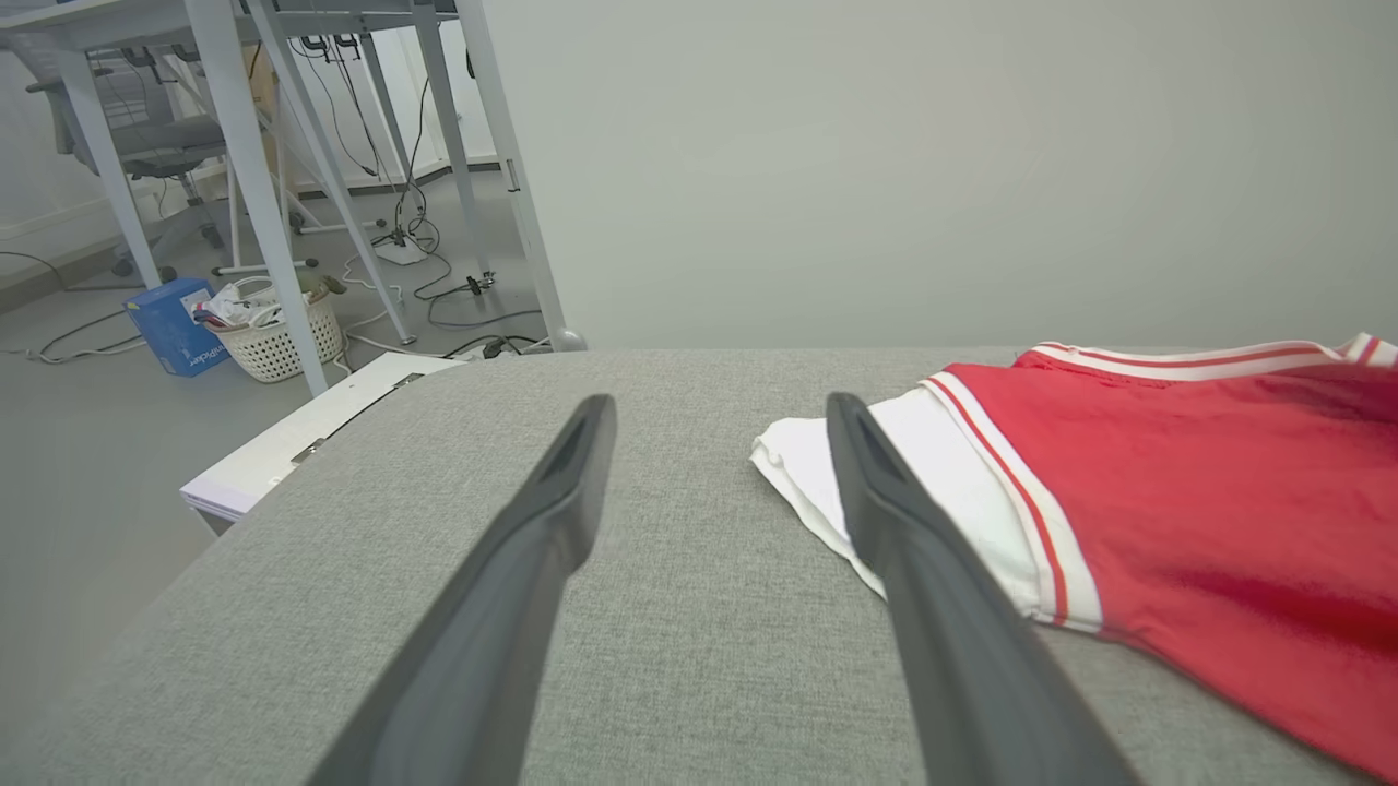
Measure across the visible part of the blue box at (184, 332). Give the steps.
Actual size ≈ 20.6 cm
Endpoints: (162, 285), (203, 371)
Size in pixels = √((203 − 162)² + (371 − 285)²) = 95 px
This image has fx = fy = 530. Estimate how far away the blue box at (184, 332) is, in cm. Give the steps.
Depth = focal length × actual size ÷ size in pixels = 530 × 20.6 ÷ 95 = 114.9 cm
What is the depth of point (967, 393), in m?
0.28
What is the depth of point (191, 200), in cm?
193.1
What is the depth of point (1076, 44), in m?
0.41
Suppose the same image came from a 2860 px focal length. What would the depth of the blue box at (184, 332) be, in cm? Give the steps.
Depth = focal length × actual size ÷ size in pixels = 2860 × 20.6 ÷ 95 = 620.2 cm
